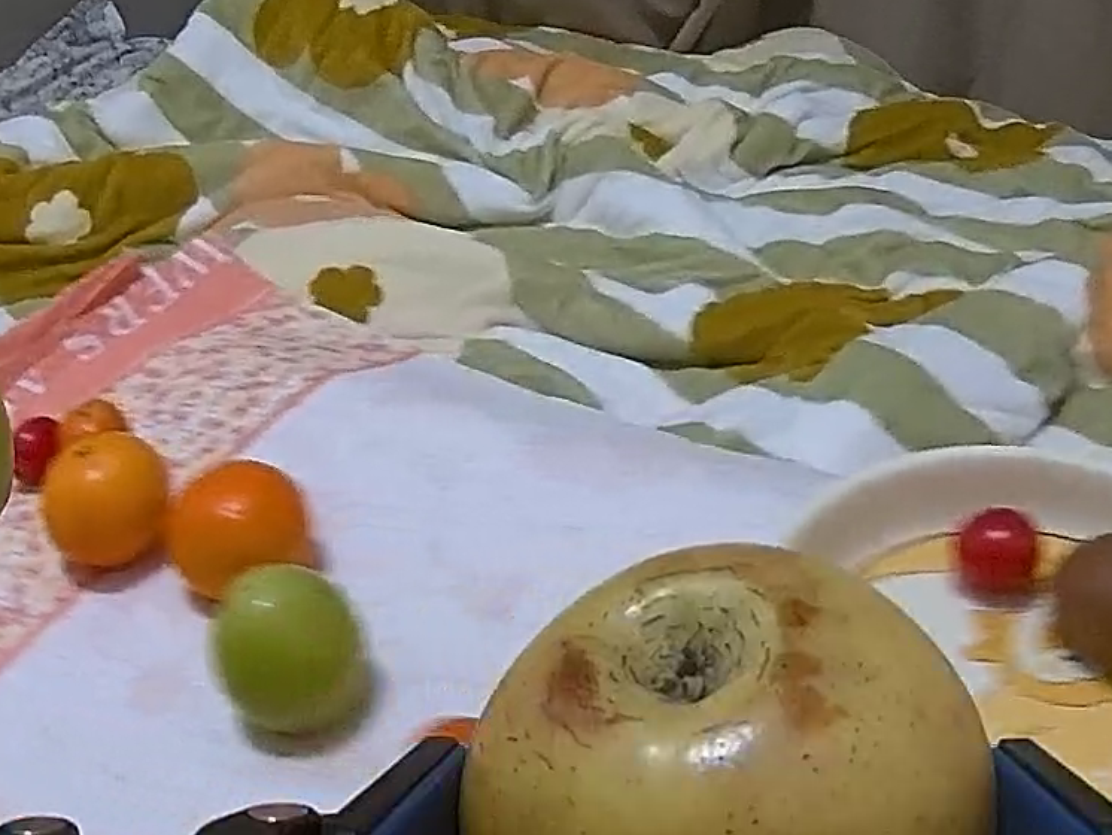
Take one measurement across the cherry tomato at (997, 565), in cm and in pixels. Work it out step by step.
Physical size ≈ 3.3 cm
Endpoints: (997, 507), (997, 600)
Apparent size = 600 - 507 = 93 px
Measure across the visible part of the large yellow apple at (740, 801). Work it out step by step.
Physical size ≈ 5.9 cm
Endpoints: (462, 801), (992, 801)
Apparent size = 992 - 462 = 530 px
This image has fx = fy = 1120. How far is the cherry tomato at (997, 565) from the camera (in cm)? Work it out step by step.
Distance = focal length · physical size / apparent size = 1120 · 3.3 / 93 = 39.7 cm
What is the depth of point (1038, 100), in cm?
140.6
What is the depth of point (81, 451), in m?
0.398
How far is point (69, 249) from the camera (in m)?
1.011
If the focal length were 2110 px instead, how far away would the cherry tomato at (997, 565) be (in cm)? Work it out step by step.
Distance = focal length · physical size / apparent size = 2110 · 3.3 / 93 = 74.9 cm
